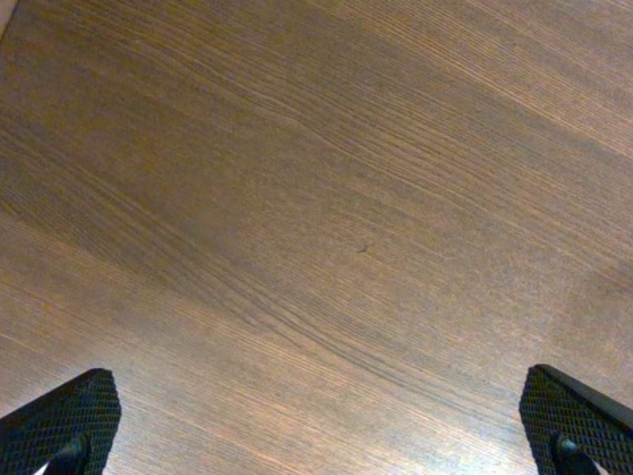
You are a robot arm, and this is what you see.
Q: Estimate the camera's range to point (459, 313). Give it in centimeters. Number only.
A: 37.1
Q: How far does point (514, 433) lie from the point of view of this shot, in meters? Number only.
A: 0.372
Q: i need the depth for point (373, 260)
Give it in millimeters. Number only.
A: 370
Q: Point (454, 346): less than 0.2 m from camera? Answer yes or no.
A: no
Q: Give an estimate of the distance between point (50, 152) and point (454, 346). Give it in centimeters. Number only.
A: 38.7
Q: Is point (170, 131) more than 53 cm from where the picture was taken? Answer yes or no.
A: no
